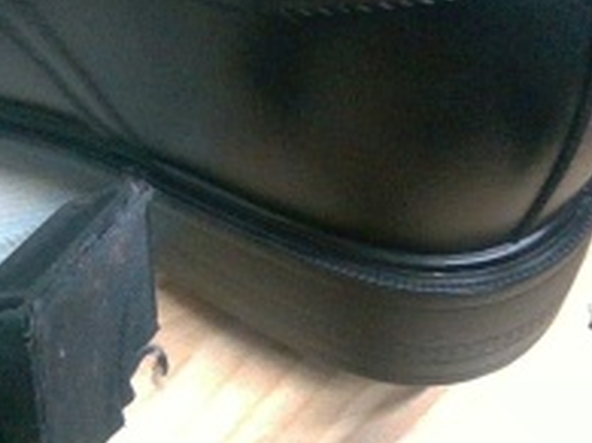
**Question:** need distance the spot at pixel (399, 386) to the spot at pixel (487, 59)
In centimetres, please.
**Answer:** 8.3cm.

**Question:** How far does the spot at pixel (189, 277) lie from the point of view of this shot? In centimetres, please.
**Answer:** 14.9cm.

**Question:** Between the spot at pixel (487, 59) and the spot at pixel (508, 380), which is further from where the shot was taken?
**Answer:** The spot at pixel (508, 380).

